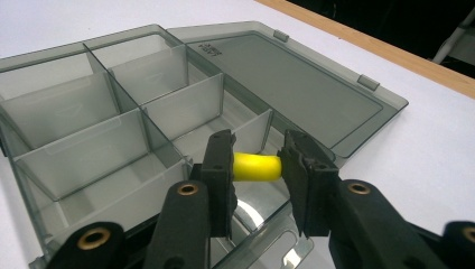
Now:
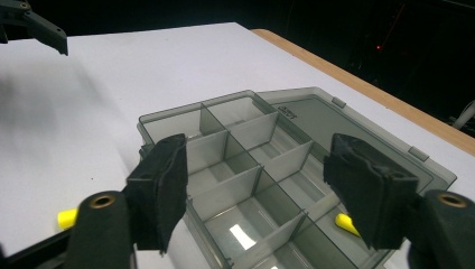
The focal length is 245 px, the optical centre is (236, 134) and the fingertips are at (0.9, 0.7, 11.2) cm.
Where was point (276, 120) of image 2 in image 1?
[185, 57]
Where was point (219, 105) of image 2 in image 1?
[111, 47]
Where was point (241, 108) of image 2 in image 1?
[146, 49]
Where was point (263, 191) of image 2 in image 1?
[165, 145]
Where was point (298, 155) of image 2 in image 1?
[208, 93]
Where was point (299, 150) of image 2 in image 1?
[206, 86]
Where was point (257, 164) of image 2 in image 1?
[136, 106]
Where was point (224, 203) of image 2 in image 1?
[108, 163]
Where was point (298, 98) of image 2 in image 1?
[230, 34]
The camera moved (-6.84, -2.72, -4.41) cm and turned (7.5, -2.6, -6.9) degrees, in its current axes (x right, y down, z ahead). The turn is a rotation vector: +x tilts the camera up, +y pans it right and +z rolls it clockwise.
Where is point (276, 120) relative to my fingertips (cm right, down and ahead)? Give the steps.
In image 1: (185, 57)
Lens distortion: small
Without the rotation = (185, 57) rotated by (-7.5, 2.6, 6.9) degrees = (205, 87)
Disparity in x = 205 − 276 = -71 px
Pixels from centre = 205 − 236 = -31 px
Depth = (focal length × move right − pixels from centre × move ahead) / disparity = (245 × (-6.84) − (-31) × (-4.41)) / (-71) = (-1675.8 − 136.71) / (-71) = -1812.51 / (-71) = 25.5 cm
Right of the camera = (x − centre x) × depth / focal length = (276 − 236) × 25.5 / 245 = 4.2 cm
Down from the camera = (y − centre y) × depth / focal length = (120 − 134) × 25.5 / 245 = -1.5 cm
Offset = (right, down, depth) − fingertips = (4.2, -1.5, 25.5) − (0.9, 0.7, 11.2) = (3.3, -2.2, 14.3) cm
Is that point where the fingertips would close? no
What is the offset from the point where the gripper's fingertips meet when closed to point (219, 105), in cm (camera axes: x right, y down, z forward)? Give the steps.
In image 1: (111, 47)
Lens distortion: small
Without the rotation = (111, 47) rotated by (-7.5, 2.6, 6.9) degrees = (138, 70)
Disparity in x = 138 − 219 = -81 px
Pixels from centre = 138 − 236 = -98 px
Depth = (focal length × move right − pixels from centre × move ahead) / disparity = (245 × (-6.84) − (-98) × (-4.41)) / (-81) = (-1675.8 − 432.18) / (-81) = -2107.98 / (-81) = 26.0 cm
Right of the camera = (x − centre x) × depth / focal length = (219 − 236) × 26.0 / 245 = -1.8 cm
Down from the camera = (y − centre y) × depth / focal length = (105 − 134) × 26.0 / 245 = -3.1 cm
Offset = (right, down, depth) − fingertips = (-1.8, -3.1, 26.0) − (0.9, 0.7, 11.2) = (-2.7, -3.8, 14.8) cm
Is that point where the fingertips would close? no
